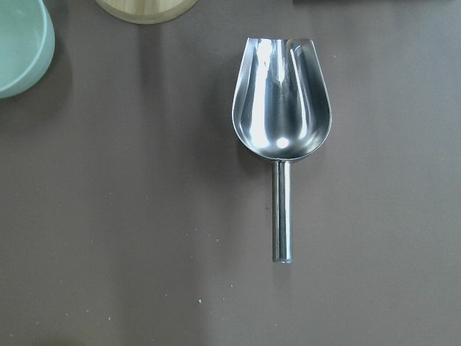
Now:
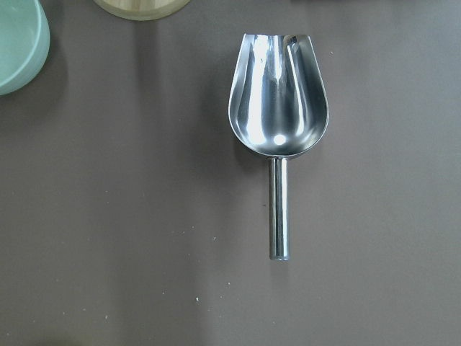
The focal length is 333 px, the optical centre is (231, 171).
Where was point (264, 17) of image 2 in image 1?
[268, 21]
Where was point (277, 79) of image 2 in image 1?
[280, 82]
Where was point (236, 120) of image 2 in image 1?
[240, 123]
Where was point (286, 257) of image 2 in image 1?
[289, 260]
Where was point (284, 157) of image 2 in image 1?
[287, 160]
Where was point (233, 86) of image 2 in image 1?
[237, 90]
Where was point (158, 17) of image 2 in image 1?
[163, 21]
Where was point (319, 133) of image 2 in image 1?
[322, 137]
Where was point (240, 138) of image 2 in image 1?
[244, 141]
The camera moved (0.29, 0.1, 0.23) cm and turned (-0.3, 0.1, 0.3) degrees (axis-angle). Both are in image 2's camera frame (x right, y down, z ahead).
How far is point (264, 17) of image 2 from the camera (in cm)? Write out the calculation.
Match in image 1: (268, 21)
Lens distortion: small
Corrected for the turn = (268, 21) rotated by (0.3, -0.1, -0.3) degrees = (267, 19)
Shift in x = 267 - 264 = 3 px, too small to triangulate
Depth by eye ≈ 37.4 cm
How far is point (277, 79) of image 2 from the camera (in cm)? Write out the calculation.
Match in image 1: (280, 82)
Lens distortion: small
Corrected for the turn = (280, 82) rotated by (0.3, -0.1, -0.3) degrees = (279, 80)
Shift in x = 279 - 277 = 2 px, too small to triangulate
Depth by eye ≈ 34.7 cm
